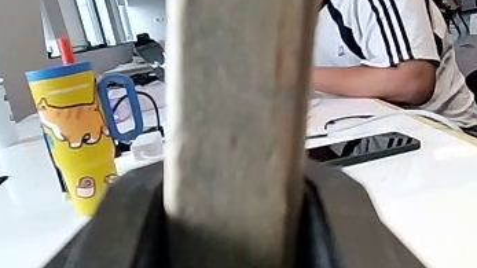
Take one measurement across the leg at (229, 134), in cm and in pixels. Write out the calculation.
True size ~ 2.2 cm
Edges: (169, 133), (303, 137)
Size in the image = sqrt((303 - 169)**2 + (137 - 133)**2) = 134 px
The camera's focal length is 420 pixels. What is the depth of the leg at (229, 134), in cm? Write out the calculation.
Depth = focal length * true size / size in the image = 420 * 2.2 / 134 = 6.9 cm
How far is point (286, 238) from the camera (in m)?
0.069
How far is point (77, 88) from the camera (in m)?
0.551
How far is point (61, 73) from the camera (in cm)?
54.1
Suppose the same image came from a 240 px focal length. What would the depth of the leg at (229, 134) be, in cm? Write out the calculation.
Depth = focal length * true size / size in the image = 240 * 2.2 / 134 = 3.9 cm
